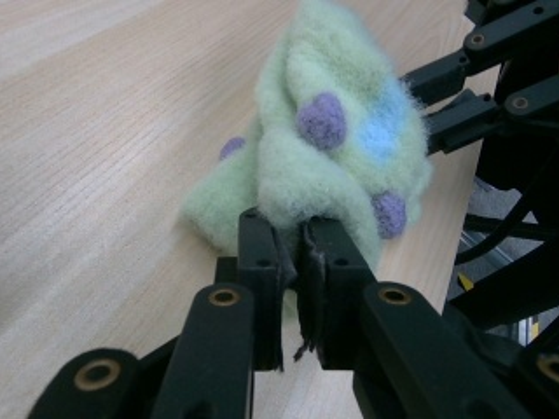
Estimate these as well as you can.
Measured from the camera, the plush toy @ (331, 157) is 10.1 cm away.
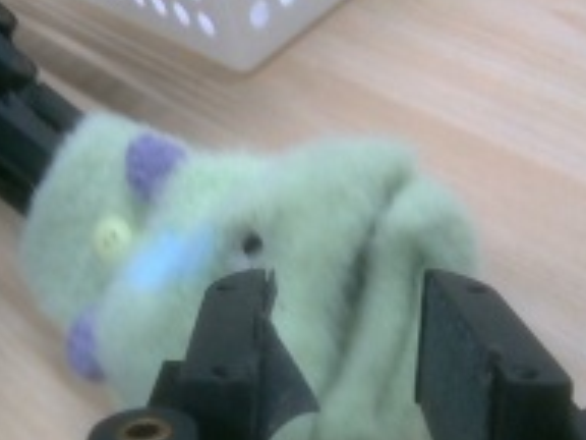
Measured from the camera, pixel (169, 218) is 14.9 cm away.
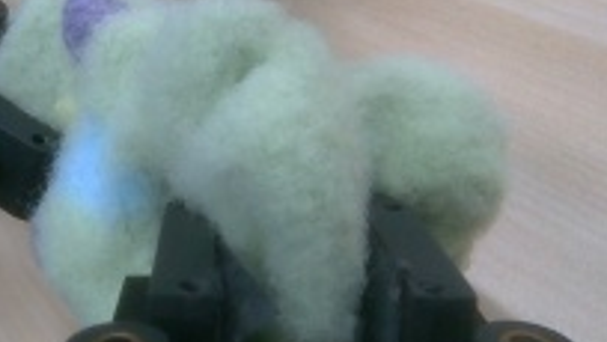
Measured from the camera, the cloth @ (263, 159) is 7.9 cm away.
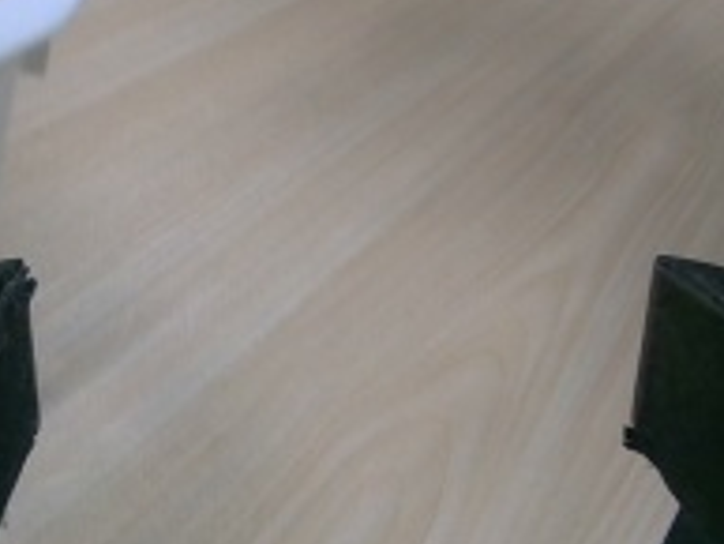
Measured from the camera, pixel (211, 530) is 17.0 cm away.
